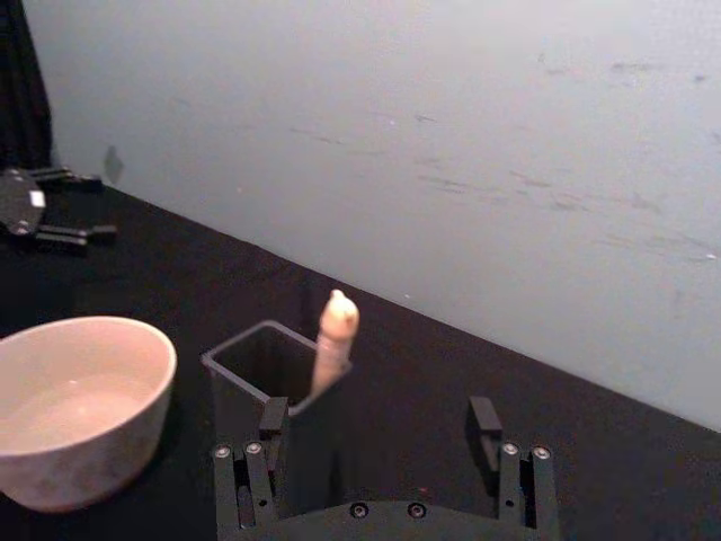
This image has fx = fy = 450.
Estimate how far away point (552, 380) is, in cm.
43.5
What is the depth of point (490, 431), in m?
0.14
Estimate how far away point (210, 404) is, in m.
0.37
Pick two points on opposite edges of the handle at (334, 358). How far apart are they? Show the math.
Actual span ≈ 2.0 cm
Endpoints: (316, 353), (351, 364)
Apparent span = sqrt((351 - 316)^2 + (364 - 353)^2) = 37 px
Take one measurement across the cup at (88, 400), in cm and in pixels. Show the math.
Actual span ≈ 13.3 cm
Endpoints: (88, 317), (88, 505)
Apparent span = 505 - 317 = 188 px
